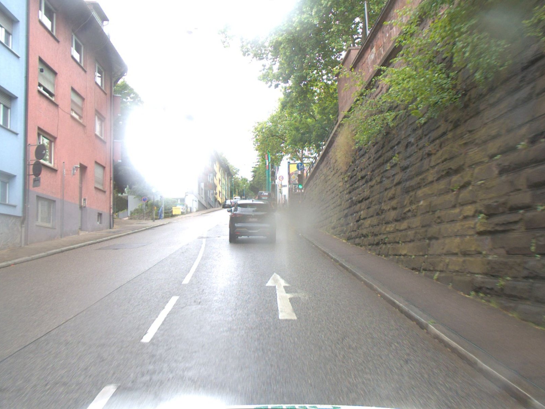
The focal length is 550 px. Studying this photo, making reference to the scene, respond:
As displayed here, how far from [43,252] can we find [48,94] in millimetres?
8132

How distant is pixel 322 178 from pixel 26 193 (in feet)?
50.0

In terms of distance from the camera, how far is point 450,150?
34.3ft

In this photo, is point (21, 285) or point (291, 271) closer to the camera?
point (21, 285)

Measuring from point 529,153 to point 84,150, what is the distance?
24.3 meters

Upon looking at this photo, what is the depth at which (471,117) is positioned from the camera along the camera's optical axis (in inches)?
376

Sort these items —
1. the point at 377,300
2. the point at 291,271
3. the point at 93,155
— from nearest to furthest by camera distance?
1. the point at 377,300
2. the point at 291,271
3. the point at 93,155

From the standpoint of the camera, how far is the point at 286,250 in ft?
58.8

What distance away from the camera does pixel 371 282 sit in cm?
1045

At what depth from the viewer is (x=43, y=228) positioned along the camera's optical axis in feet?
72.9

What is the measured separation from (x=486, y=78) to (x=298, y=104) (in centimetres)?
2412

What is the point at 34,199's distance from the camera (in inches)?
842

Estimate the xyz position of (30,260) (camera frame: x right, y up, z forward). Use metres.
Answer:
(-7.26, -1.61, 16.48)

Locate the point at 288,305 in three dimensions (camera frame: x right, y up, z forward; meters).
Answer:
(0.25, -1.50, 8.59)

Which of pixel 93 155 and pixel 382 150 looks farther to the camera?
pixel 93 155

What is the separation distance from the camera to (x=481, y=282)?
815 centimetres

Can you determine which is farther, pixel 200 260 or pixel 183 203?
pixel 183 203

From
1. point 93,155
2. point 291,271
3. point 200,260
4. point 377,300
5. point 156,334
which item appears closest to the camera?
point 156,334

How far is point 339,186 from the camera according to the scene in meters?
24.1

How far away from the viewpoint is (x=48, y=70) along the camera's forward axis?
23.3 m

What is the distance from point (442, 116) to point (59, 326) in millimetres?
8066

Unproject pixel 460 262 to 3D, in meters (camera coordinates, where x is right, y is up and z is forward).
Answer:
(3.07, -0.90, 9.00)

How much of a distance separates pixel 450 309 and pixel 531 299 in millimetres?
1163
